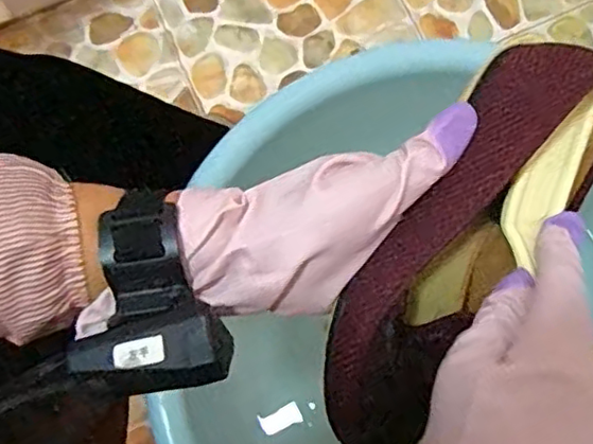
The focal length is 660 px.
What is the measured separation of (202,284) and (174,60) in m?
0.632

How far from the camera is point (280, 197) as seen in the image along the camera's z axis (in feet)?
1.058

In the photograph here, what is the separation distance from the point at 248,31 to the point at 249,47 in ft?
0.082

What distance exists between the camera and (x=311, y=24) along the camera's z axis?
0.893 meters

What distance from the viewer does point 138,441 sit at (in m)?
0.756

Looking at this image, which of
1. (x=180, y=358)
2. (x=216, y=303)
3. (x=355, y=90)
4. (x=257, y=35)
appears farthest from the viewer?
(x=257, y=35)

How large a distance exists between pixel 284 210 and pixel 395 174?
0.056 m

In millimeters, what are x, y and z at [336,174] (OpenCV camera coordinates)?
(20, -23, 321)

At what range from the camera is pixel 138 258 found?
0.309 m

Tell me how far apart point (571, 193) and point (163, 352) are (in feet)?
0.707

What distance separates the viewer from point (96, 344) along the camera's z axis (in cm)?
30.6

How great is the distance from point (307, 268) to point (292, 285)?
1.2cm

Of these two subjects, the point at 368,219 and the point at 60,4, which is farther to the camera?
the point at 60,4

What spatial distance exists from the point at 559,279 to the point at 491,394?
6.5cm

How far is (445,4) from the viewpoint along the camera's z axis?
872 mm

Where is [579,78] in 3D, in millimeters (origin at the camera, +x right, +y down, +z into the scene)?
(133, -67, 300)

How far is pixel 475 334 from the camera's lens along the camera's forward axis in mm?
284

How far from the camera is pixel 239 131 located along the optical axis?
1.734 feet

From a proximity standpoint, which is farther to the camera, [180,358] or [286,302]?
[286,302]

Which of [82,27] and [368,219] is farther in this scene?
[82,27]

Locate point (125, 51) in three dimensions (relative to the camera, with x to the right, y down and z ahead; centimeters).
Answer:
(-22.0, -22.2, 90.5)

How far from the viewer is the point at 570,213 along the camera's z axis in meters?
0.334

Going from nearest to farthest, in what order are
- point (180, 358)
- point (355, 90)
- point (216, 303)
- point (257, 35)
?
point (180, 358), point (216, 303), point (355, 90), point (257, 35)
